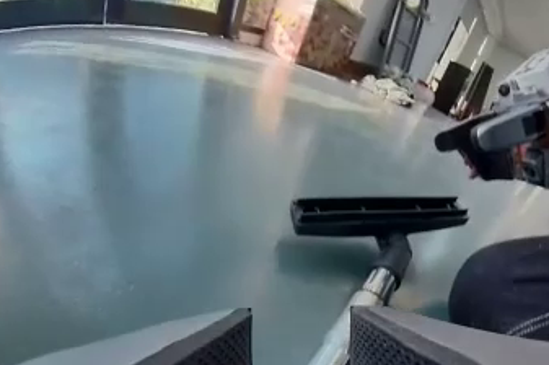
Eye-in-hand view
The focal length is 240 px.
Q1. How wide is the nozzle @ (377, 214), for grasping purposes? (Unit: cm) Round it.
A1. Around 5 centimetres across.

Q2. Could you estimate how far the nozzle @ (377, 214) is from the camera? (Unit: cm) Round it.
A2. Close to 29 centimetres.

